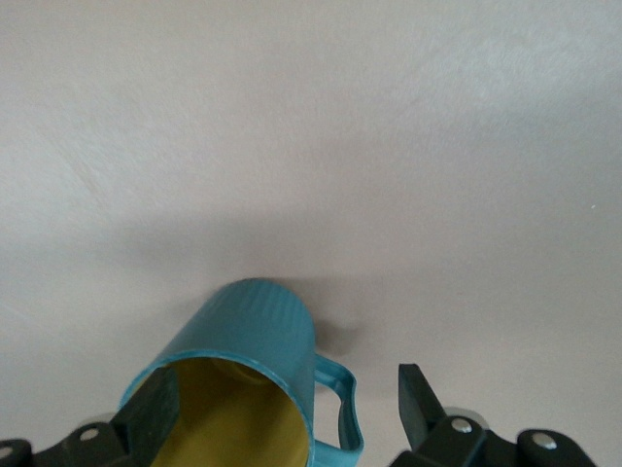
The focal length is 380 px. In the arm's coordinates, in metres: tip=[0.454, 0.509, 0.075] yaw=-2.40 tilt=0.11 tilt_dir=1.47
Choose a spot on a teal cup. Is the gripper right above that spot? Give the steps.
Teal cup: pixel (254, 322)
Spot straight below the gripper: (289, 369)
Gap right in the image ≈ -0.018 m
Gap up in the image ≈ 0.015 m
Image right, in the arm's axes = (cos(yaw), sin(yaw)) = (cos(-2.40), sin(-2.40)) = (-0.737, -0.675)
Image up, in the arm's axes = (-sin(yaw), cos(yaw)) = (0.675, -0.737)
Move = gap right × image right + gap up × image up = -0.018 × (-0.737, -0.675) + 0.015 × (0.675, -0.737) = (0.023, 0.001) m
New position = tip + move = (0.454, 0.509) + (0.023, 0.001) = (0.477, 0.510) m
Length of the move = √(0.023² + 0.001²) = 0.023 m
Lined up (within 0.02 m)? 0.023 ≥ 0.02, so no
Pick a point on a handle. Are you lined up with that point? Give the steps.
Handle: pixel (344, 410)
Spot straight below the gripper: (289, 369)
Gap right in the image ≈ 0.025 m
Gap up in the image ≈ -0.043 m
Image right, in the arm's axes = (cos(yaw), sin(yaw)) = (cos(-2.40), sin(-2.40)) = (-0.737, -0.675)
Image up, in the arm's axes = (-sin(yaw), cos(yaw)) = (0.675, -0.737)
Move = gap right × image right + gap up × image up = 0.025 × (-0.737, -0.675) + (-0.043) × (0.675, -0.737) = (-0.047, 0.015) m
New position = tip + move = (0.454, 0.509) + (-0.047, 0.015) = (0.407, 0.524) m
Length of the move = √((-0.047)² + 0.015²) = 0.049 m
Lined up (within 0.02 m)? 0.049 ≥ 0.02, so no
